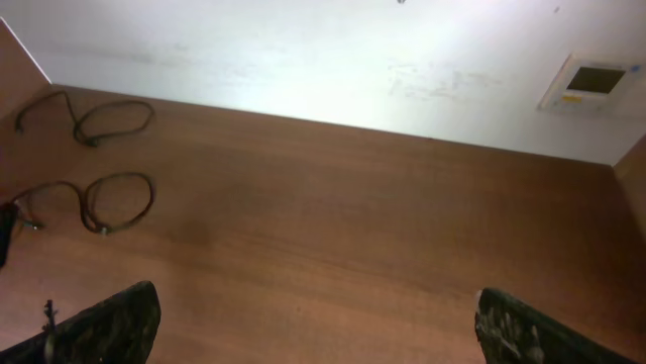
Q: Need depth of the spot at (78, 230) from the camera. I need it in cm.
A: Around 68.5cm.
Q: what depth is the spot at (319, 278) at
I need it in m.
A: Around 0.614m.
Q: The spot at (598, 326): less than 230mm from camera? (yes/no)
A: no
